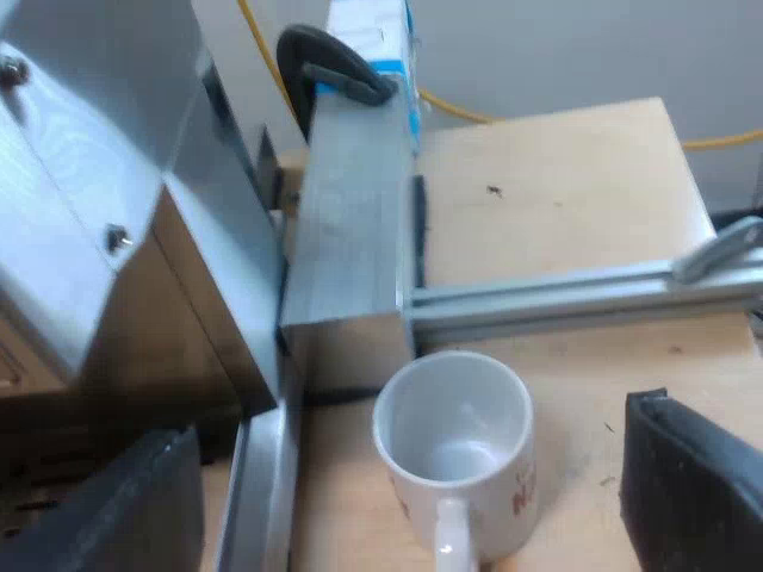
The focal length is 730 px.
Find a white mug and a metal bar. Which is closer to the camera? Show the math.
White mug: pixel (453, 443), depth ≈ 43.5 cm
Metal bar: pixel (352, 227), depth ≈ 50.5 cm
Comparison: 43.5 < 50.5
Answer: white mug
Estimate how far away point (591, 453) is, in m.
0.443
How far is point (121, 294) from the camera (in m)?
0.380
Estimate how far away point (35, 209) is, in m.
0.241
